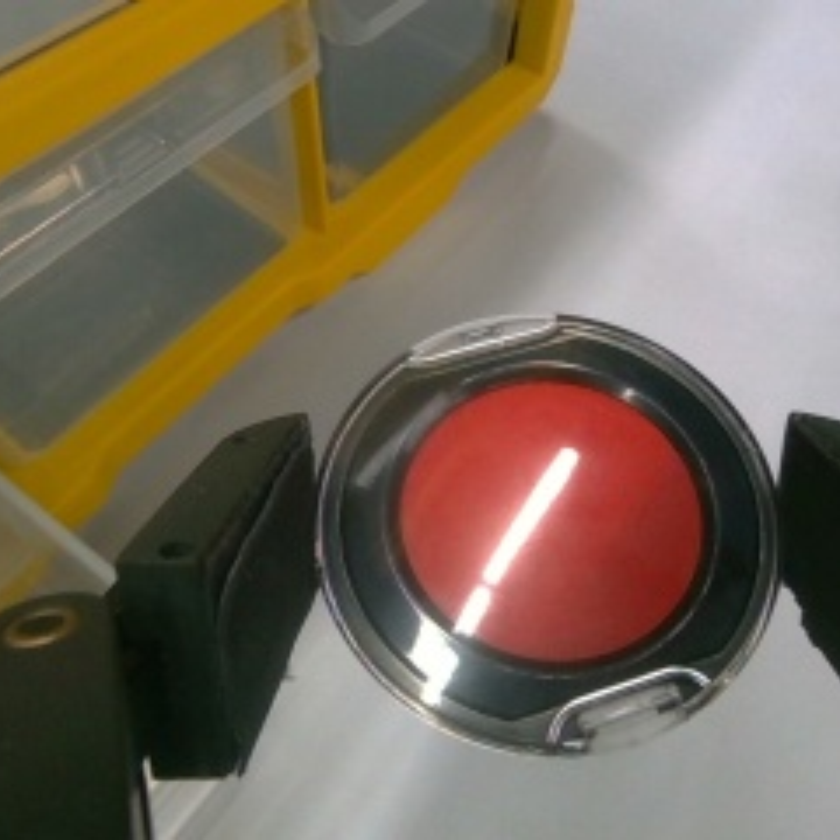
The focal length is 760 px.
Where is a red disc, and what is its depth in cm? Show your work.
Location: (547, 523)
Opposite edges: (421, 449), (685, 593)
Span in the image = √((685 − 421)² + (593 − 449)²) = 301 px
Actual span ≈ 3.4 cm
Depth = focal length × actual span ÷ span in the image = 760 × 3.4 ÷ 301 = 8.6 cm
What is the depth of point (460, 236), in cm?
29.0
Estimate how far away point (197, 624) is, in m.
0.068
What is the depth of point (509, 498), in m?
0.089
